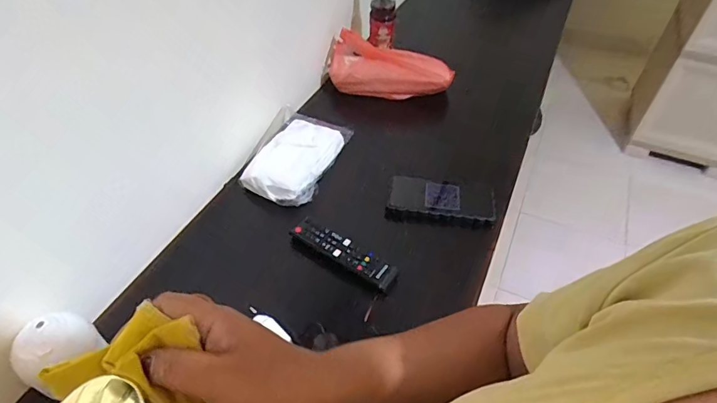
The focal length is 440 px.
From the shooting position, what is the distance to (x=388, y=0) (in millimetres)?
899

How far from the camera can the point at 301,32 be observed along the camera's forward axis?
0.897 metres

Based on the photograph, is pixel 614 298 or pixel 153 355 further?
pixel 153 355

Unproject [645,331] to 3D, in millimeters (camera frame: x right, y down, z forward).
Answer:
(125, 57, 192)

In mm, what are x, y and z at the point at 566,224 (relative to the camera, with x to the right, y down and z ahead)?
(849, 94, 1795)

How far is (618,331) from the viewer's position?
0.202 metres

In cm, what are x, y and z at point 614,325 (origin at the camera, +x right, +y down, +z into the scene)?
(12.1, 5.8, 20.7)

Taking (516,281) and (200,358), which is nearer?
(200,358)

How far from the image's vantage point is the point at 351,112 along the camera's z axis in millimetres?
991

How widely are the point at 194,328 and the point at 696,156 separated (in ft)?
8.882

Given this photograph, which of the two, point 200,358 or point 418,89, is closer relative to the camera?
point 200,358

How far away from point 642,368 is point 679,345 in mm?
17

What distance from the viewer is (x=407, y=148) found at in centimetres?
108.0

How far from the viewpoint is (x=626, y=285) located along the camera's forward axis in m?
0.220

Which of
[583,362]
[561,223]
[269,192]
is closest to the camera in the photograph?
[583,362]

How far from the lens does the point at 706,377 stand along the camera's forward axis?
16.2cm

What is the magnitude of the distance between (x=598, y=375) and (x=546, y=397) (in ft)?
0.083

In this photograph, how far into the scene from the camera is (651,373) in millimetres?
177

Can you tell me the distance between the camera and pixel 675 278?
19.8 centimetres

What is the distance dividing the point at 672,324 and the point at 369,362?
176 mm

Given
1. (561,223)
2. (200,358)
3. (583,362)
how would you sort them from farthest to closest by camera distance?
1. (561,223)
2. (200,358)
3. (583,362)

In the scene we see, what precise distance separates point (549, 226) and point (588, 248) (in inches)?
6.74

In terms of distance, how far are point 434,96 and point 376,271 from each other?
1.598 feet
